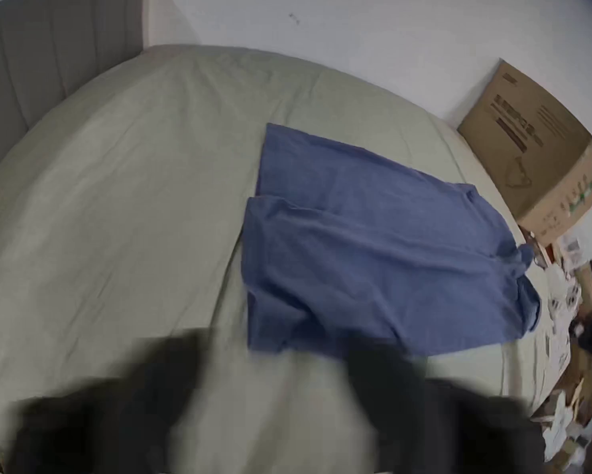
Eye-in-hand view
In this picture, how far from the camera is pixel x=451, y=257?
Estimated at 12.5 inches.
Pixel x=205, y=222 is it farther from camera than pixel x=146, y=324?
yes
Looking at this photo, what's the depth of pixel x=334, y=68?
About 29.7 inches from the camera.
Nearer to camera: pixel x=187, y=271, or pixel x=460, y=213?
That would be pixel x=187, y=271.
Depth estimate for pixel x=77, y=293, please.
Its depth is about 5.5 inches.
